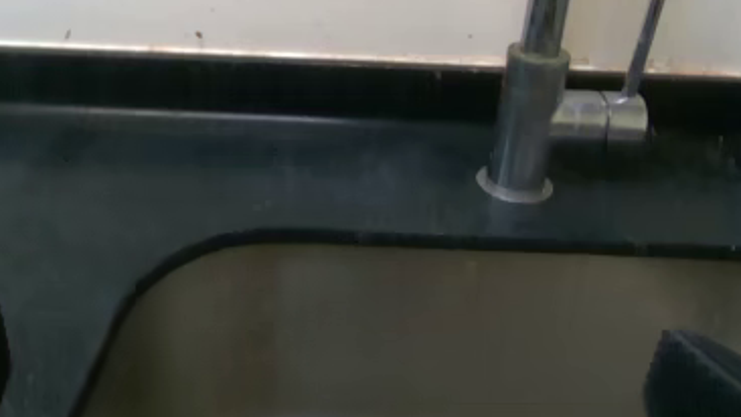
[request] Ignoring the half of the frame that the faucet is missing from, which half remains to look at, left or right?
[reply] right
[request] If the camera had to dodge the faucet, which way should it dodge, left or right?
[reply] left
